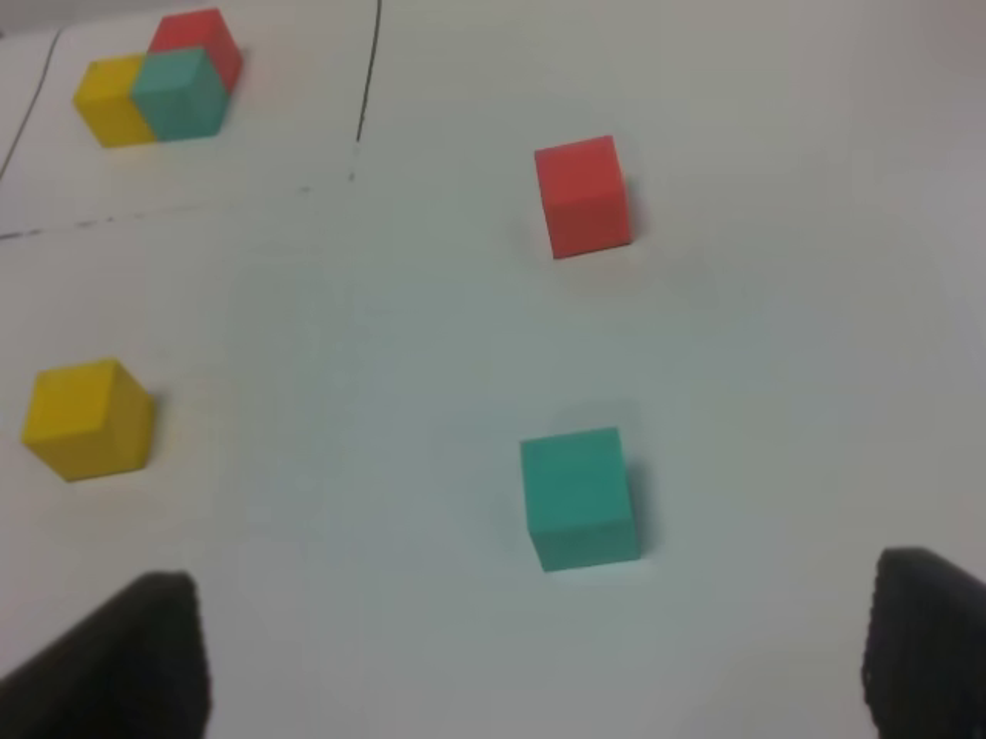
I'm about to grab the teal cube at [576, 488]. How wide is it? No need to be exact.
4 cm
